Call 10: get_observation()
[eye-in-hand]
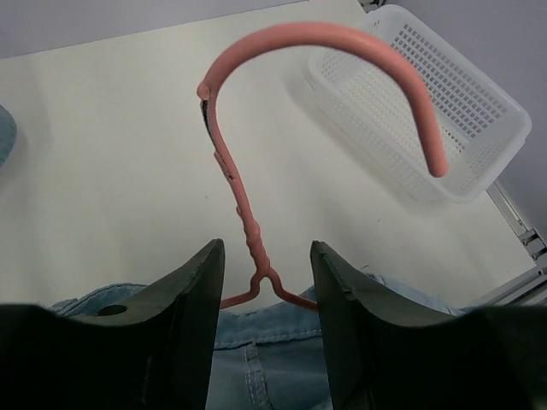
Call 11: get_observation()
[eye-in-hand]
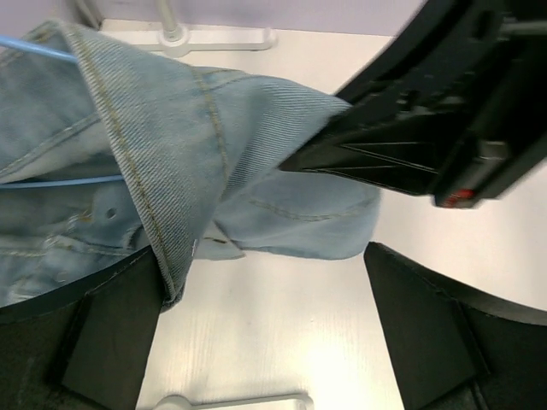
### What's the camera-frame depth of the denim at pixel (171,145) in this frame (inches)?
Around 4.9 inches.

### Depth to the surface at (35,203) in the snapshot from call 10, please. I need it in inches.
Somewhere near 19.5 inches.

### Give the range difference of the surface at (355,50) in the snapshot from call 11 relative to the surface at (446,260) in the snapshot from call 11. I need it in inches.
Around 4.9 inches, I think.

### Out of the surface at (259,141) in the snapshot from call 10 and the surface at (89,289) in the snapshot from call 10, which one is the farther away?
the surface at (259,141) in the snapshot from call 10

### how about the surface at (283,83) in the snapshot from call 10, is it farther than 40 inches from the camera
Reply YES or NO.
NO

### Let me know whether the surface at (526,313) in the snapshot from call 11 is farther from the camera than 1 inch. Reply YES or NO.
YES

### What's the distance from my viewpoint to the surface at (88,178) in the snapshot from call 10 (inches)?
The camera is 20.5 inches from the surface at (88,178) in the snapshot from call 10.

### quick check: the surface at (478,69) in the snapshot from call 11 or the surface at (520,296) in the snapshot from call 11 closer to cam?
Going with the surface at (478,69) in the snapshot from call 11.

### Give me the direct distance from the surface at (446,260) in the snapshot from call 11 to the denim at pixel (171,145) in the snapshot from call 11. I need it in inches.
approx 19.8 inches

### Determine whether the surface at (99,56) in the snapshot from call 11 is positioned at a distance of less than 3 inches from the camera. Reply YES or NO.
NO

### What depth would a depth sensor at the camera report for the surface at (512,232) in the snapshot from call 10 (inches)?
24.2 inches, roughly.

